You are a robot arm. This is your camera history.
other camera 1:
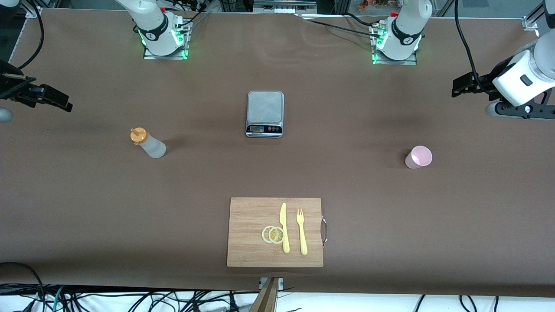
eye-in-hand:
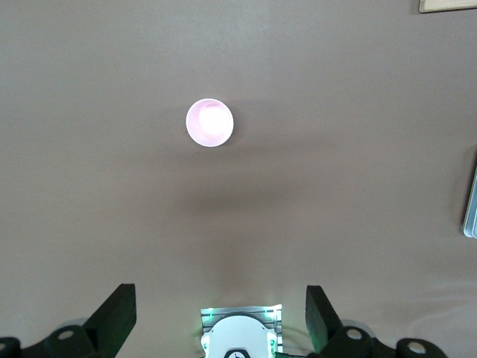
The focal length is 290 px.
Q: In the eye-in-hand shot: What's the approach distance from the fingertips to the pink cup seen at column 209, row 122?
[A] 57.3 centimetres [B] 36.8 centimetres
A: B
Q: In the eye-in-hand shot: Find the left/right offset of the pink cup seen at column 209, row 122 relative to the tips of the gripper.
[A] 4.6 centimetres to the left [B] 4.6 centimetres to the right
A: A
